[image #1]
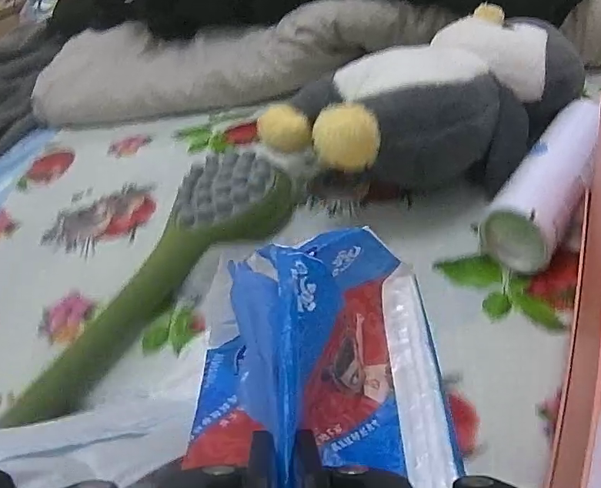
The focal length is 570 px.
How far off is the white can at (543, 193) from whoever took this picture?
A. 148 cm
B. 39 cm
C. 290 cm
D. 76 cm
B
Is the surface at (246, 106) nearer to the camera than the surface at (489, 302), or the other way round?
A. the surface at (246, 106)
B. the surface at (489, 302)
B
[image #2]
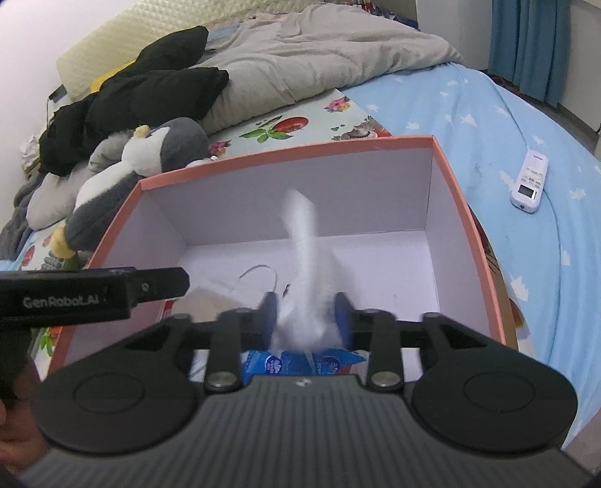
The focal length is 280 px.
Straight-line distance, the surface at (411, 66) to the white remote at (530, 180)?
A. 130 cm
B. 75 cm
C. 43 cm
C
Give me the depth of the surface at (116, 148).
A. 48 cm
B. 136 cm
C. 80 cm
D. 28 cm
A
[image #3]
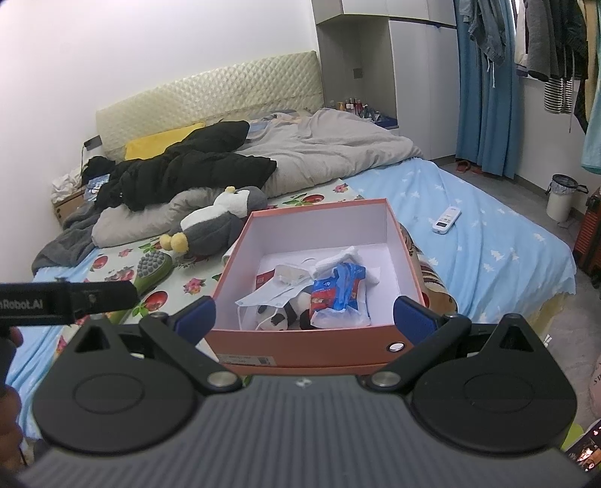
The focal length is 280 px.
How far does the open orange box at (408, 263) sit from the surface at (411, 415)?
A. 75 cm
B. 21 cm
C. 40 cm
C
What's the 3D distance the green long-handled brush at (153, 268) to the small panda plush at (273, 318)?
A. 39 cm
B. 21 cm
A
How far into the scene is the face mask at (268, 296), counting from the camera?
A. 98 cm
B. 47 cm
B
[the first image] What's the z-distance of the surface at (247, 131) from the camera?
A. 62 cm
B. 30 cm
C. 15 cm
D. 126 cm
A
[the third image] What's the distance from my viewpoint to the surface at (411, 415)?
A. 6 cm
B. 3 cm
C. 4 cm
C
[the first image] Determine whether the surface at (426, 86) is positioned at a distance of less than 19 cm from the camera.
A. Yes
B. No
B
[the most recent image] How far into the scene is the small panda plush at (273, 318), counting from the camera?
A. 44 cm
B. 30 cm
A
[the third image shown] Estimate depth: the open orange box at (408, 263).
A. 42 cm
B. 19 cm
A
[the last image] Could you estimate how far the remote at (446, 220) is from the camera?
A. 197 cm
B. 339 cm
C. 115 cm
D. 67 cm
D
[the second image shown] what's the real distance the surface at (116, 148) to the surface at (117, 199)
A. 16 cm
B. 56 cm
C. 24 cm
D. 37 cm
C
